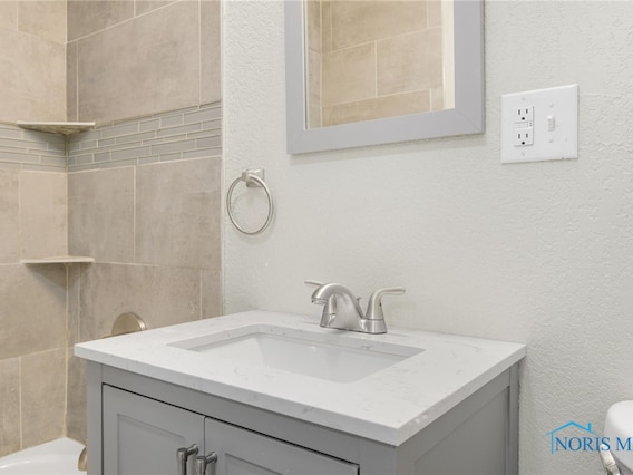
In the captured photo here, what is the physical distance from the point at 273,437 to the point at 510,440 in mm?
524

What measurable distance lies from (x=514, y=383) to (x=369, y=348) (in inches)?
11.4

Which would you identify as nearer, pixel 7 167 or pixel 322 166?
pixel 322 166

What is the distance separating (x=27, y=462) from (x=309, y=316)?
1228 millimetres

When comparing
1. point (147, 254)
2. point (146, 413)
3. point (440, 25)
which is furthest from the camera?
point (147, 254)

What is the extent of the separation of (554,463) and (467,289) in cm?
37

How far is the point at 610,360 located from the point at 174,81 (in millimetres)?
1391

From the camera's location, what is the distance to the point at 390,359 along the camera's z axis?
107 cm

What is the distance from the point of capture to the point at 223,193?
60.5 inches

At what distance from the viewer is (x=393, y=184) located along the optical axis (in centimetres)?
122

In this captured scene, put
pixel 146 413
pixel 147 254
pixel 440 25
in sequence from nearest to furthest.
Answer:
1. pixel 146 413
2. pixel 440 25
3. pixel 147 254

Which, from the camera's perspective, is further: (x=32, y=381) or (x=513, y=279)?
(x=32, y=381)

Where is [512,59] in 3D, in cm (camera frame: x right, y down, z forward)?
(39, -36, 107)

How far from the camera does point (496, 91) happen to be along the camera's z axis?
42.6 inches

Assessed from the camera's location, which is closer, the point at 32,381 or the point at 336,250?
the point at 336,250

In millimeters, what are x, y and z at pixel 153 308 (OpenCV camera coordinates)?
(-530, 230, 1712)

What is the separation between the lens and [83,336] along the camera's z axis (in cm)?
196

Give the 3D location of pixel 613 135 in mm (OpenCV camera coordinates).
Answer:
(540, -186, 968)

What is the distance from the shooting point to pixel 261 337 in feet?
4.15

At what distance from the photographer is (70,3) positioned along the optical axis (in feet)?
6.57

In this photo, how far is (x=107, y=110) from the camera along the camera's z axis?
1.86 metres

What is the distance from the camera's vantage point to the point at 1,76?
1.81m

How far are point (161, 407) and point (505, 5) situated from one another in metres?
1.02
